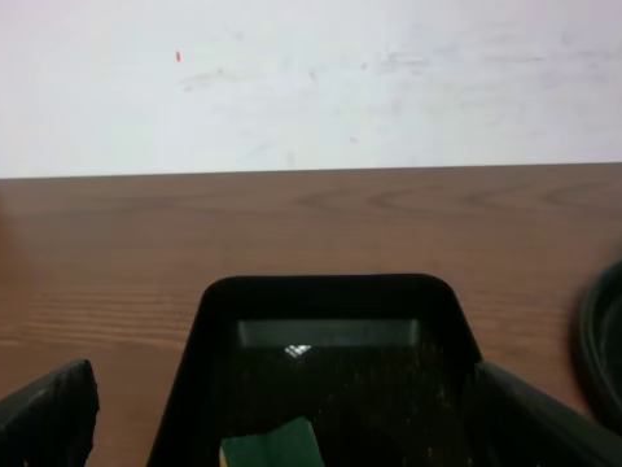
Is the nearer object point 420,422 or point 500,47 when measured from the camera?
point 420,422

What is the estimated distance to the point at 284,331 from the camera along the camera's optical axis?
0.333m

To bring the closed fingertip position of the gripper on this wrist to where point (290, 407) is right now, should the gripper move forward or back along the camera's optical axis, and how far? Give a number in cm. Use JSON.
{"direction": "forward", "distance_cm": 18.0}

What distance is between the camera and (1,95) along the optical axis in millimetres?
564

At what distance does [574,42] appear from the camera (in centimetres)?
50.7

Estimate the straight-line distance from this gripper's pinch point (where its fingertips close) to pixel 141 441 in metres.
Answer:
0.214

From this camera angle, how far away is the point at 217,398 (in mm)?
281

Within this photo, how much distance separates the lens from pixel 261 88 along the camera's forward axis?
54.7 cm

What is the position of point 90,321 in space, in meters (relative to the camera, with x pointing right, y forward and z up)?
(-0.193, 0.352, -0.076)

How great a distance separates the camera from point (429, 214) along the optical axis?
0.489 meters

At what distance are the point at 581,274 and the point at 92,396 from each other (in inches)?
16.37

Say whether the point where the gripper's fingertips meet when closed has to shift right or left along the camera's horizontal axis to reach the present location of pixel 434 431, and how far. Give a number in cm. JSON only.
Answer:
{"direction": "right", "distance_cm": 8.3}

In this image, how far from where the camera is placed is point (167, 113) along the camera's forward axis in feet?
1.868

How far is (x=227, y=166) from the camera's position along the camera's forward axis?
608mm

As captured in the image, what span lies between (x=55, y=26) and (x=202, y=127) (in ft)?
0.730

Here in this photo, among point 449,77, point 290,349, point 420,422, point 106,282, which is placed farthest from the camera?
point 449,77

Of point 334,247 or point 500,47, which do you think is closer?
point 334,247

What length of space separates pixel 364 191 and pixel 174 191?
257 millimetres

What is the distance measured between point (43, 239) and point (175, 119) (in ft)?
0.759

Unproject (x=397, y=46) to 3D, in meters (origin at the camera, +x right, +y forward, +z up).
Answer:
(0.103, 0.515, 0.226)

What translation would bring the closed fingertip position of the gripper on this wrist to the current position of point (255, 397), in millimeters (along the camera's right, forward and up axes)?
(-30, 187, -77)

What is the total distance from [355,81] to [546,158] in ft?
0.914

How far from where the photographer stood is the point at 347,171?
0.597m

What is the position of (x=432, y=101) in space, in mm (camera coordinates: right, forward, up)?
(153, 548, 168)

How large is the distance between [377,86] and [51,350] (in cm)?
46.1

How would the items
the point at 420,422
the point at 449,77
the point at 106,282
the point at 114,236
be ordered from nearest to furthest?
1. the point at 420,422
2. the point at 106,282
3. the point at 114,236
4. the point at 449,77

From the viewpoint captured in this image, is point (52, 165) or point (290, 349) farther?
point (52, 165)
